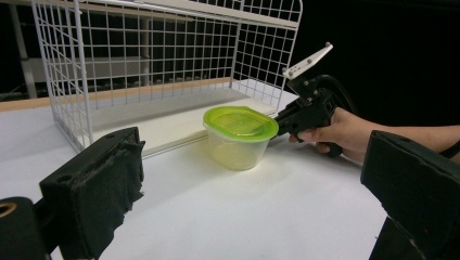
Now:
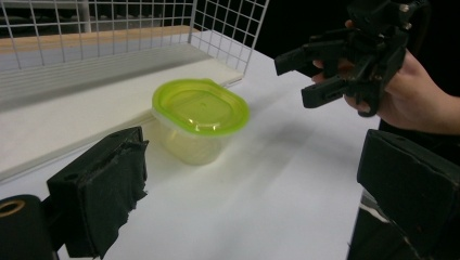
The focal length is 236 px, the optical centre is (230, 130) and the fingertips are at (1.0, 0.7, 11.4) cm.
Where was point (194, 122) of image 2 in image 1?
[235, 133]
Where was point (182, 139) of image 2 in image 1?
[226, 149]
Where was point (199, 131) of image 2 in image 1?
[238, 136]
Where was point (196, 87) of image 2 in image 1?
[236, 111]
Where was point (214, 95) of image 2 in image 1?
[250, 117]
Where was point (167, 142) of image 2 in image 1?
[214, 153]
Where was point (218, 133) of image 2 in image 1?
[253, 139]
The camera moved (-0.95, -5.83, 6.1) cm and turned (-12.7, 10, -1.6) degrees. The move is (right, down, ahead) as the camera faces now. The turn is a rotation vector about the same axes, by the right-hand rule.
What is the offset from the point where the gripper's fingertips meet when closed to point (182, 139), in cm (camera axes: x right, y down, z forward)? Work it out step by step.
Match in image 1: (226, 149)
Lens distortion: small
Corrected for the turn = (226, 149) rotated by (12.7, -10, 1.6) degrees = (184, 95)
Parallax in y = 95 - 139 = -44 px
Pixels from centre = 95 - 130 = -35 px
Depth = (focal length * move down - pixels from centre * move ahead) / parallax = (236 * (-5.83) - (-35) * 6.1) / (-44) = (-1375.88 - (-213.5)) / (-44) = -1162.38 / (-44) = 26.4 cm
Right of the camera = (x - centre x) * depth / focal length = (182 - 230) * 26.4 / 236 = -5.4 cm
Down from the camera = (y - centre y) * depth / focal length = (139 - 130) * 26.4 / 236 = 1.0 cm
Offset = (right, down, depth) - fingertips = (-5.4, 1.0, 26.4) - (1.0, 0.7, 11.4) = (-6.4, 0.3, 15.0) cm
Would closing now pinch that exact spot? no
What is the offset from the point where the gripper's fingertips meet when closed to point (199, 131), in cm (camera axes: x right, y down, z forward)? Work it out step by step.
Match in image 1: (238, 136)
Lens distortion: small
Corrected for the turn = (238, 136) rotated by (12.7, -10, 1.6) degrees = (197, 82)
Parallax in y = 82 - 131 = -49 px
Pixels from centre = 82 - 130 = -48 px
Depth = (focal length * move down - pixels from centre * move ahead) / parallax = (236 * (-5.83) - (-48) * 6.1) / (-49) = (-1375.88 - (-292.8)) / (-49) = -1083.08 / (-49) = 22.1 cm
Right of the camera = (x - centre x) * depth / focal length = (199 - 230) * 22.1 / 236 = -2.9 cm
Down from the camera = (y - centre y) * depth / focal length = (131 - 130) * 22.1 / 236 = 0.1 cm
Offset = (right, down, depth) - fingertips = (-2.9, 0.1, 22.1) - (1.0, 0.7, 11.4) = (-3.9, -0.6, 10.7) cm
Would closing now pinch that exact spot? no
